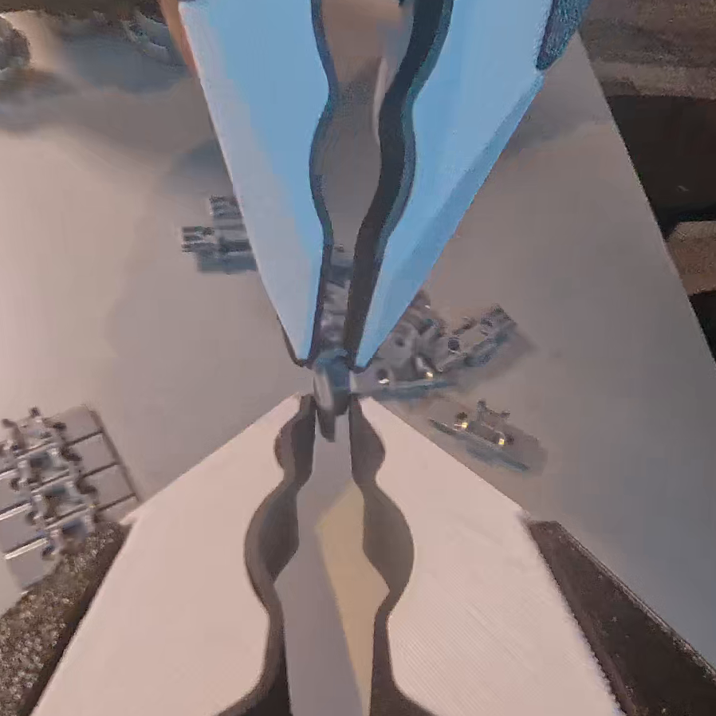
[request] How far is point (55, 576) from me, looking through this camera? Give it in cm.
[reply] ~8.2 cm
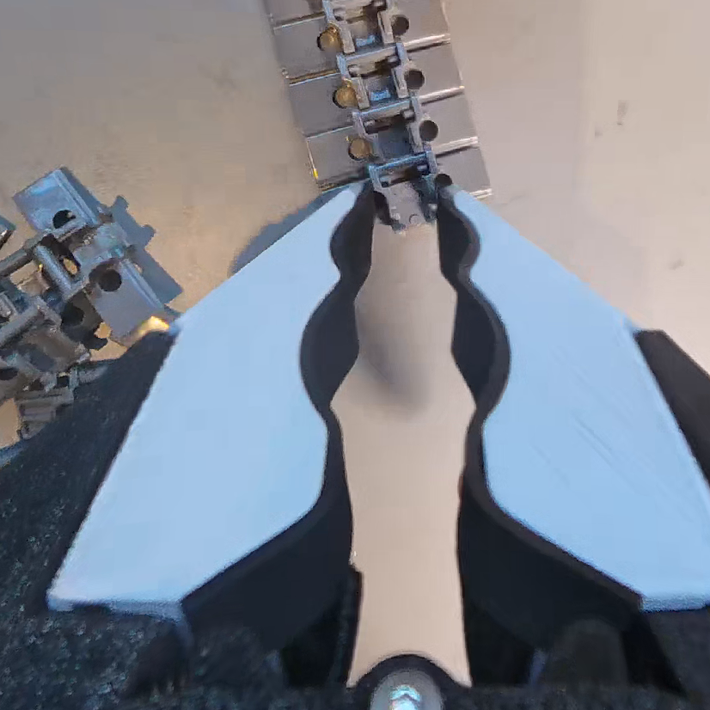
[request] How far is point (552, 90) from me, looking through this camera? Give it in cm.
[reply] ~15.1 cm
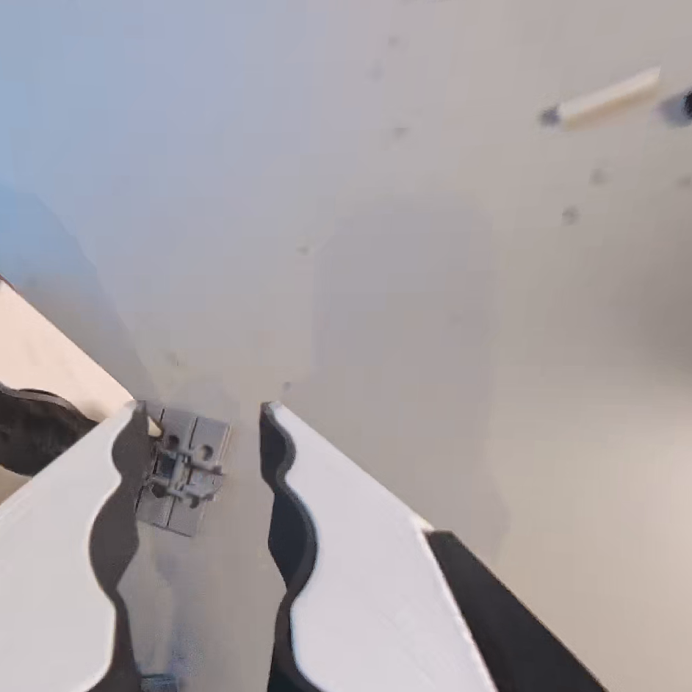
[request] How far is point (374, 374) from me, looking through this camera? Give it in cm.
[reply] ~18.6 cm
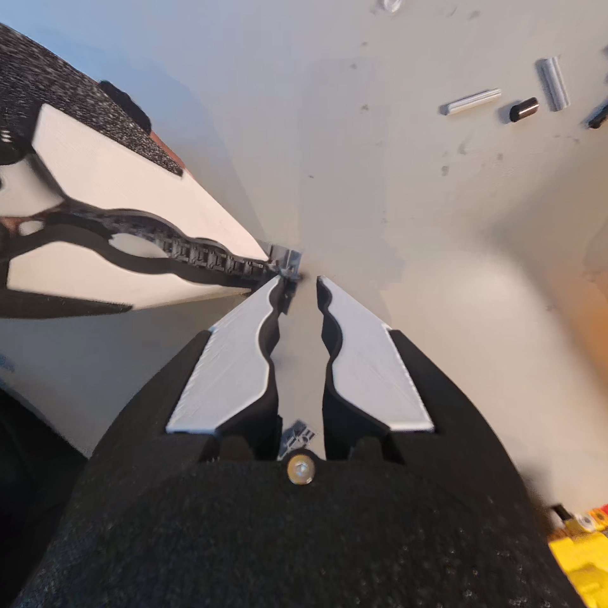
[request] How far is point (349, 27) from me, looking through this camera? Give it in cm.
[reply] ~12.7 cm
